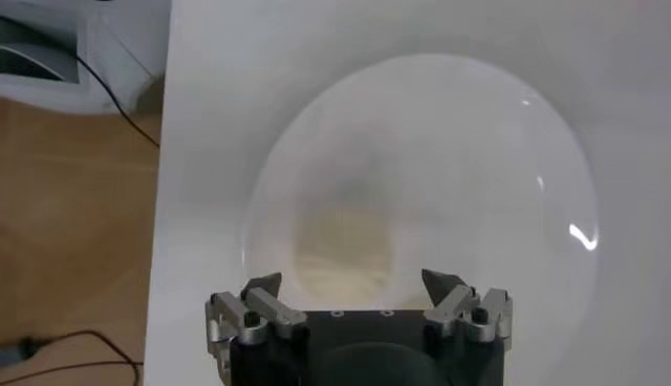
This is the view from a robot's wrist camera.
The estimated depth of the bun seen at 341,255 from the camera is 290 mm.
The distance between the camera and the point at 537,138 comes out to 298 mm.
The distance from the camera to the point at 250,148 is 275 mm.
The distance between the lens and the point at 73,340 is 938 mm.
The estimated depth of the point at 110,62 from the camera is 703 mm.
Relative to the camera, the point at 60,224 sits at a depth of 904 mm.
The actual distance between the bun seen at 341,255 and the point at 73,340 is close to 1032 mm.
